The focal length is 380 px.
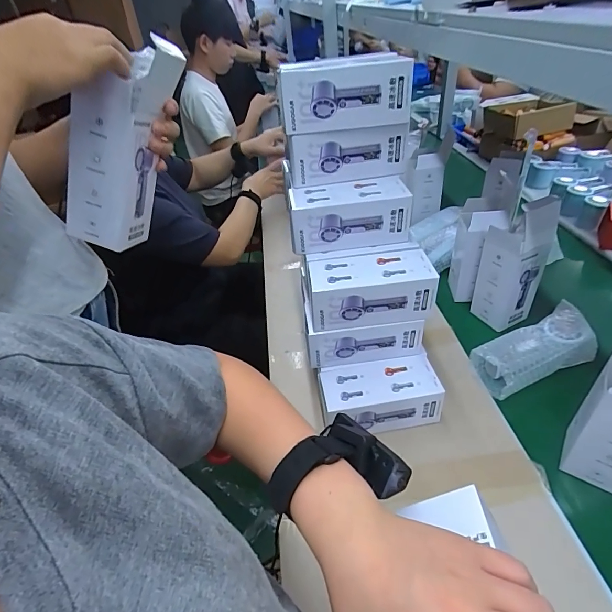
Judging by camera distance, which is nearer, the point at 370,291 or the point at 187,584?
the point at 187,584

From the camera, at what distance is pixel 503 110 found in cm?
127.9

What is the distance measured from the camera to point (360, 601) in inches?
7.65

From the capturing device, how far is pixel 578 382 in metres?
0.545

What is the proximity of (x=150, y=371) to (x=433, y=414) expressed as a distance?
0.427m

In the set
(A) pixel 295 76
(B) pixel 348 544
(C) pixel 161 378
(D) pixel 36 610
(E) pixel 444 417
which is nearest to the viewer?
(D) pixel 36 610

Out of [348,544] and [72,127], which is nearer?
[348,544]

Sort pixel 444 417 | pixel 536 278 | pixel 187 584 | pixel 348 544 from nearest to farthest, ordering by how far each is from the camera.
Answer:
1. pixel 187 584
2. pixel 348 544
3. pixel 444 417
4. pixel 536 278

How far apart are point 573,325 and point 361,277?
37.1cm

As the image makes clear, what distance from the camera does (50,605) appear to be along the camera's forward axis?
0.434 feet

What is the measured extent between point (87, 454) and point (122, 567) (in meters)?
0.049

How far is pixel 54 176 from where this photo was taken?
0.614 meters

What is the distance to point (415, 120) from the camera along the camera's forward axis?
6.255 feet

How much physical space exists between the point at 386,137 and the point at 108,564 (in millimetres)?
528

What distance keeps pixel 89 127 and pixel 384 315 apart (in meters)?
0.412

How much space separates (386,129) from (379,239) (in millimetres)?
145

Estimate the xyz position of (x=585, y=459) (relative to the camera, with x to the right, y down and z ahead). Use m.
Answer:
(0.344, 0.189, 0.469)

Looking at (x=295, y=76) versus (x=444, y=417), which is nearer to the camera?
(x=295, y=76)

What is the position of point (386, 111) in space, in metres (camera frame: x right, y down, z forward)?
(0.105, -0.252, 0.492)

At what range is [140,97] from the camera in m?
0.408

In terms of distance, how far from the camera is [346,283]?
486mm

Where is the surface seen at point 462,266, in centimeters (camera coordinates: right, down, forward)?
(33.4, -8.3, 80.9)

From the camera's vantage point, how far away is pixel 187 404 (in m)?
0.273
